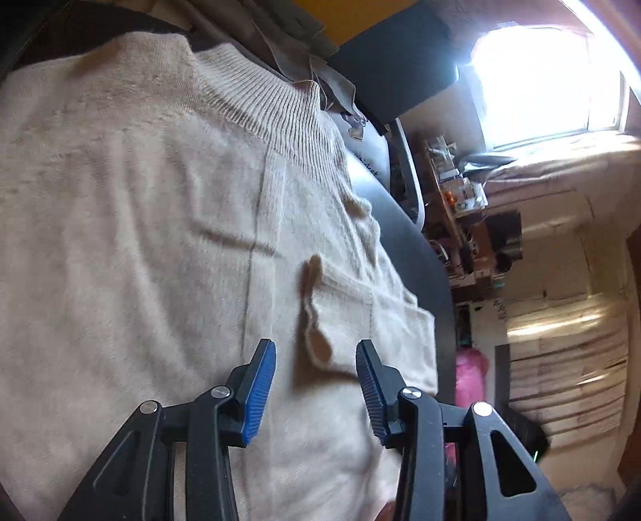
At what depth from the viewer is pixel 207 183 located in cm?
13.3

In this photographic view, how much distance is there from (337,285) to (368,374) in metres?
0.102

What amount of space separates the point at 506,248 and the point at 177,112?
281.5cm

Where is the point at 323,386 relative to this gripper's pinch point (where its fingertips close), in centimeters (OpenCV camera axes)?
(0.7, 4.8, 4.3)

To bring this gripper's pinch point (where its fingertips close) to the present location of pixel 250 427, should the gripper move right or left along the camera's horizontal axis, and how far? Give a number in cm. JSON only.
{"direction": "left", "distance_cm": 2.3}

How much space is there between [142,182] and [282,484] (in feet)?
0.678

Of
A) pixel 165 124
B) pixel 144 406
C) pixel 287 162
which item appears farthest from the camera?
pixel 287 162

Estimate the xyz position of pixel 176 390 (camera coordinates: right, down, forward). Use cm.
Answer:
(-7.1, 5.8, 10.2)

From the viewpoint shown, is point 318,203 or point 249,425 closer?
point 249,425

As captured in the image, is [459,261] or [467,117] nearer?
[467,117]

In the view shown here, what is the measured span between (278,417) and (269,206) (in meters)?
0.145

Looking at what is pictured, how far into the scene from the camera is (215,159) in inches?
5.41

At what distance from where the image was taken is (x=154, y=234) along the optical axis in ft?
0.351

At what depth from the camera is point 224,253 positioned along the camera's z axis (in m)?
0.138

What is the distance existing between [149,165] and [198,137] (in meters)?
0.040

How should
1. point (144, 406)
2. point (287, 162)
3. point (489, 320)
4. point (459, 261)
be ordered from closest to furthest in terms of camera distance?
1. point (144, 406)
2. point (287, 162)
3. point (459, 261)
4. point (489, 320)

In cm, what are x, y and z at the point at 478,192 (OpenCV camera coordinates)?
(99.2, -51.0, 118.3)

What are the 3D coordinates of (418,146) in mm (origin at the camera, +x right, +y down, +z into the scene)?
(556, -699, 1103)

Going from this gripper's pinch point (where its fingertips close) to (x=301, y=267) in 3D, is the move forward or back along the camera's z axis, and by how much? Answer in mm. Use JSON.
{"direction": "forward", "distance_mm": 54}

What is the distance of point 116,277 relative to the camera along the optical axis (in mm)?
90

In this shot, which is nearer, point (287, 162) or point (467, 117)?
point (287, 162)

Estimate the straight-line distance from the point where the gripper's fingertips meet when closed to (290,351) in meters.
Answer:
0.038

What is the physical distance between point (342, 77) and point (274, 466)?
0.755 metres

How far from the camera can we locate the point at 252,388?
0.287 feet

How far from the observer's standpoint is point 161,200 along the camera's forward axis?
0.110 m

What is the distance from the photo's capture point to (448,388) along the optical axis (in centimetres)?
60.0

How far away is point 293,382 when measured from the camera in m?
0.157
